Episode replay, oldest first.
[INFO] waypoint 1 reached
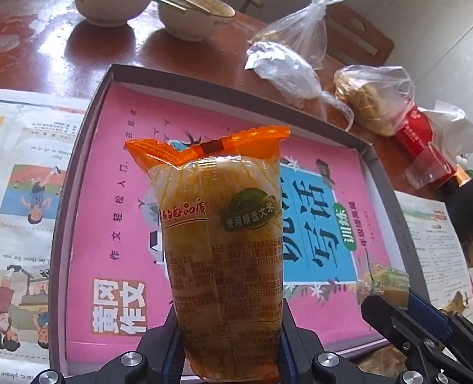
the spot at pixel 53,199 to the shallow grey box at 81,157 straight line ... 0.03 m
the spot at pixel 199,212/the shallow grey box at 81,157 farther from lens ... the shallow grey box at 81,157
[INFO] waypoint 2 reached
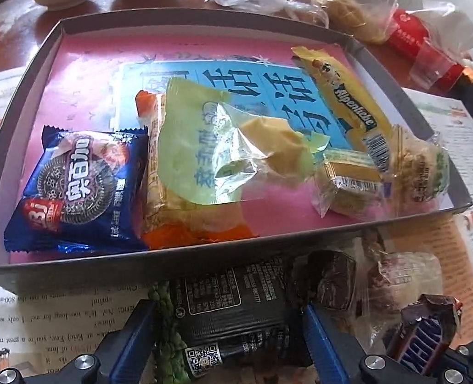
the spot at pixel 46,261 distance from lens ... 0.08 m
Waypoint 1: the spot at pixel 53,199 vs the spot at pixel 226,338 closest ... the spot at pixel 226,338
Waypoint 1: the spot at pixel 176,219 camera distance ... 0.08 m
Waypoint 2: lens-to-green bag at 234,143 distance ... 0.13 m
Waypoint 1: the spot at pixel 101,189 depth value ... 0.17 m
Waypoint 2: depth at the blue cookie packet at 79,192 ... 0.11 m
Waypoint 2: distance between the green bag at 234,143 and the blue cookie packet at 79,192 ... 0.07 m
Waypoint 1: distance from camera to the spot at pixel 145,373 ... 0.07 m
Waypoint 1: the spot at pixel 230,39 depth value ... 0.44 m
